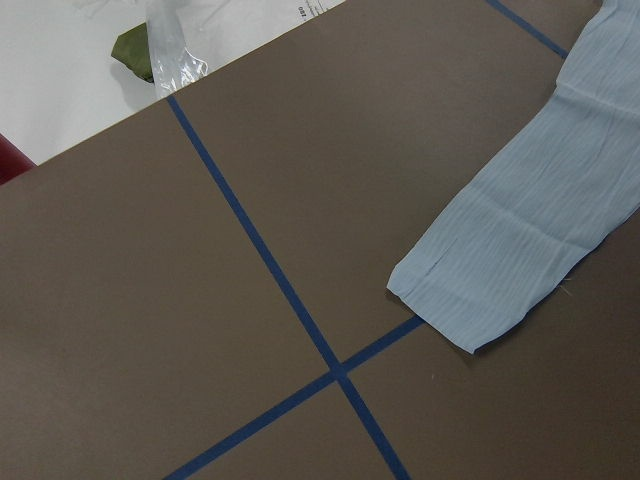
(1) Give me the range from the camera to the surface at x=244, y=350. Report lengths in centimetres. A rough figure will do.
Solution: Around 42 centimetres.
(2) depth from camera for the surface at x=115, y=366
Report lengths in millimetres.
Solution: Around 430 millimetres.
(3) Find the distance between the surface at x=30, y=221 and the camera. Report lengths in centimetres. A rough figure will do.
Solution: Around 52 centimetres.
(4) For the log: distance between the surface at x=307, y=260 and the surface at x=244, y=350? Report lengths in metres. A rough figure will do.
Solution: Around 0.10 metres.
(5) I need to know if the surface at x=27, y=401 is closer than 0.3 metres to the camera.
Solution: No.
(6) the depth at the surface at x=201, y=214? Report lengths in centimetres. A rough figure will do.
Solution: Around 49 centimetres.
